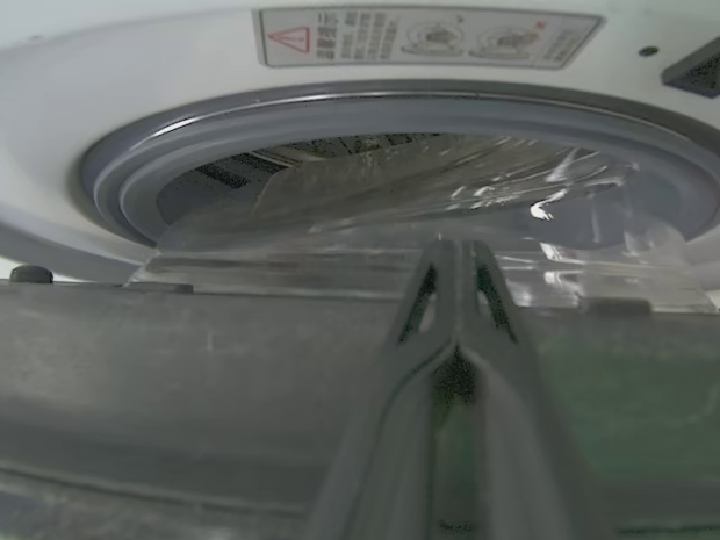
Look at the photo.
Q1. What's the distance to the surface at (182, 99) from the camera position?
A1. 18.4 centimetres

Q2. camera to the surface at (7, 240) distance pls
A2. 32.6 centimetres

Q3. Is the surface at (74, 163) less than 10 centimetres away from where the picture was taken?
A3. no

Q4. What distance is the surface at (667, 86) from the camera at?
A4. 15.2 centimetres

